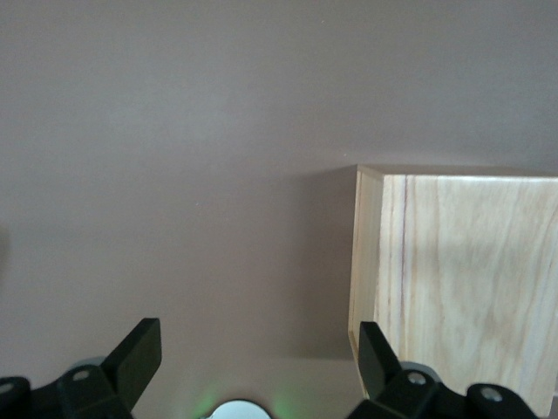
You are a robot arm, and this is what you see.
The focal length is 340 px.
Report fingertip-to-box at (x=458, y=279) range.
1) 378mm
2) 161mm
3) 246mm

1

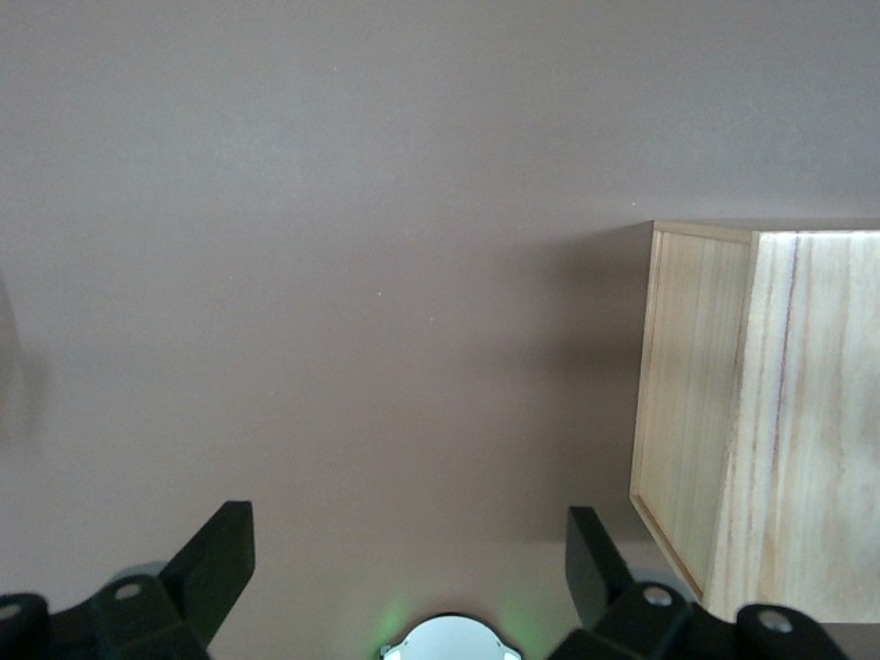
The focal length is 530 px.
Report fingertip-to-box at (x=750, y=455) range.
1) 892mm
2) 577mm
3) 373mm

3

